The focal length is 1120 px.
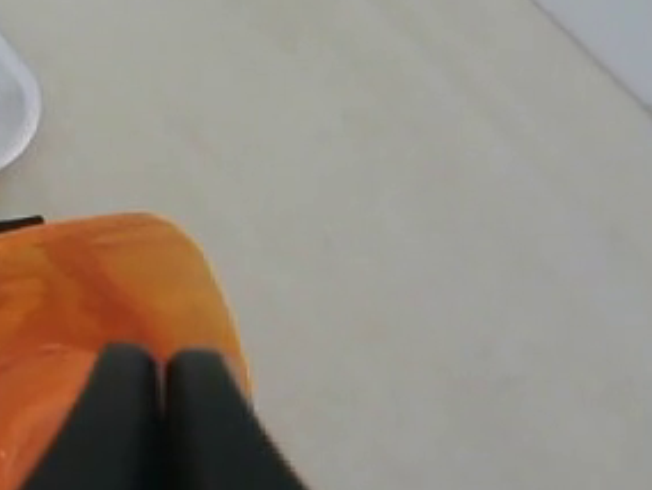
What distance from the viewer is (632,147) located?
18.37 inches

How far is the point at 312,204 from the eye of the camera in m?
0.434

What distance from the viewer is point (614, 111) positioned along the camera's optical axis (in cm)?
47.2

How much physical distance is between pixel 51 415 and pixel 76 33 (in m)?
0.299

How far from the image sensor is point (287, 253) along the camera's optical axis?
425mm

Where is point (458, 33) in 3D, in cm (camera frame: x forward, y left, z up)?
(47.4, -5.5, 8.8)

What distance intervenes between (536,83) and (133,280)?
1.026ft

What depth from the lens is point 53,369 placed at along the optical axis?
0.576ft

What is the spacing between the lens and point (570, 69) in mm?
476

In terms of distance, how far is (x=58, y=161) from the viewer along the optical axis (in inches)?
16.59

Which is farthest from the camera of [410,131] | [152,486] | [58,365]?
[410,131]

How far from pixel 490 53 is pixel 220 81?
0.113 metres

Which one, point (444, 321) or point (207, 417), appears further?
point (444, 321)

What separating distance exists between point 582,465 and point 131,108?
20.6 cm

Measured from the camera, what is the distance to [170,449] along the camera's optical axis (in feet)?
0.319

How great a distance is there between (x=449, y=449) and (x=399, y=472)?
0.065 ft

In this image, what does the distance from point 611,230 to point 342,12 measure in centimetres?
13.5

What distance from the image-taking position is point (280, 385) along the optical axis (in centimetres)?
40.6

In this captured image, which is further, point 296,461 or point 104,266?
point 296,461

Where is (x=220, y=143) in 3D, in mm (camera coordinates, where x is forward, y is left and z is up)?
(436, 40, 39)

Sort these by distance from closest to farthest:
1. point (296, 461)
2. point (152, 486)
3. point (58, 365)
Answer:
point (152, 486) → point (58, 365) → point (296, 461)

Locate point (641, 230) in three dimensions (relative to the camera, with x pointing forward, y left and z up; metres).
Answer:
(0.454, -0.118, 0.007)

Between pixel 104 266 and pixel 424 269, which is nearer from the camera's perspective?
pixel 104 266
